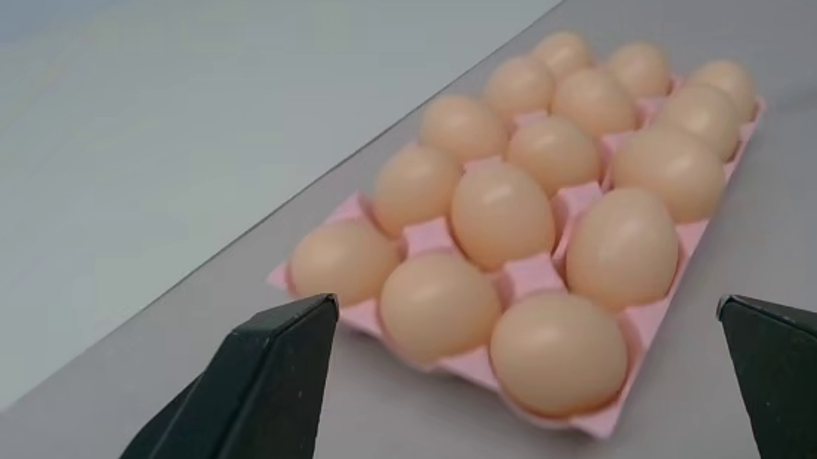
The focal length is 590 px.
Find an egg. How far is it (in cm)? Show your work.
Location: (557, 345)
Opposite edges: (490, 354), (628, 354)
Apparent size = 628 − 490 = 138 px
Physical size ≈ 4.2 cm
Distance = focal length × physical size ÷ apparent size = 590 × 4.2 ÷ 138 = 18.0 cm
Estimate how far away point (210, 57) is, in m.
0.443
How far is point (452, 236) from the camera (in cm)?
21.6
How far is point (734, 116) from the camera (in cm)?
24.9
